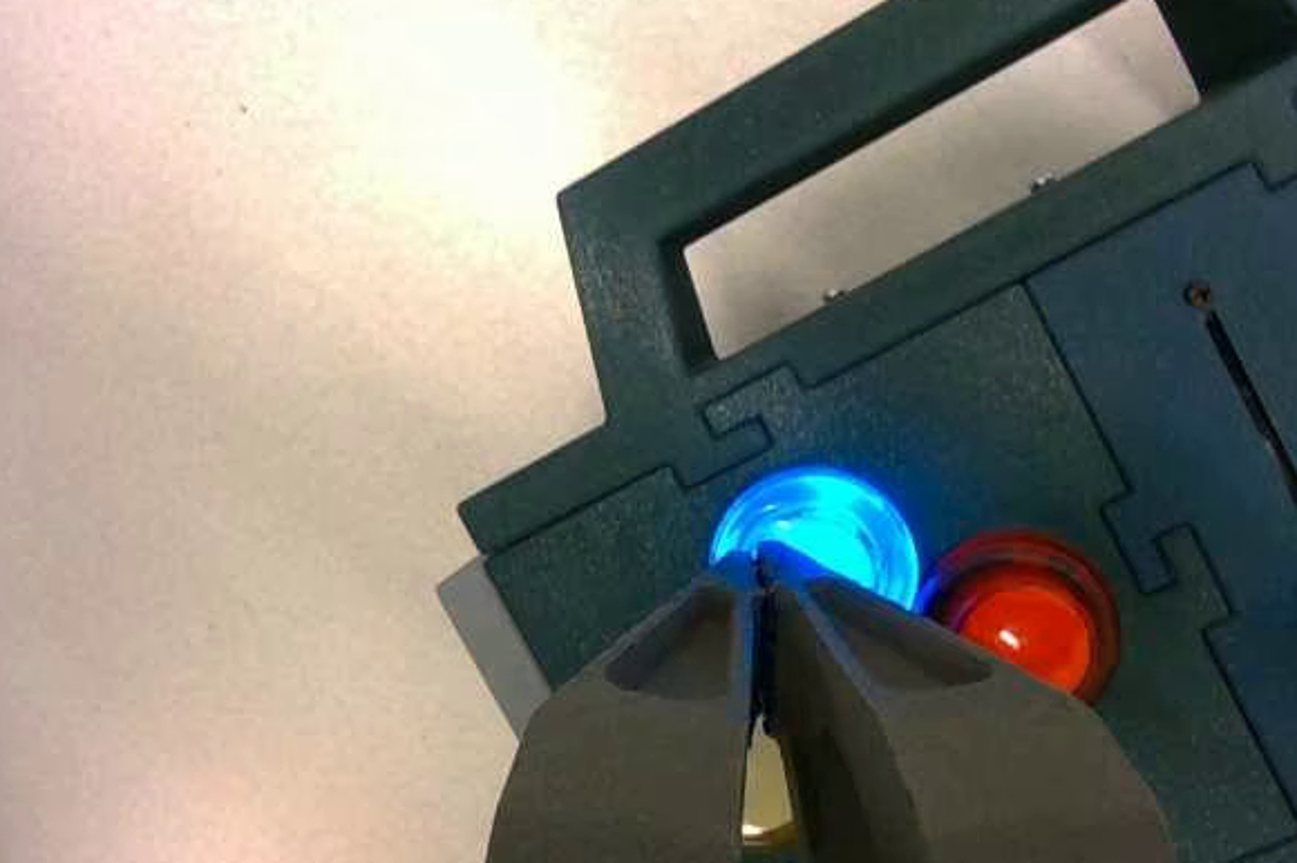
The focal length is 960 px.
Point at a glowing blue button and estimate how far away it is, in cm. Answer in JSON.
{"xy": [819, 528], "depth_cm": 14.6}
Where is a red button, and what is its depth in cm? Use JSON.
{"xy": [1032, 613], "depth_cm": 14.3}
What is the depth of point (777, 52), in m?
0.230
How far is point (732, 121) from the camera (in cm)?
14.9
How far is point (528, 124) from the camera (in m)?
0.239
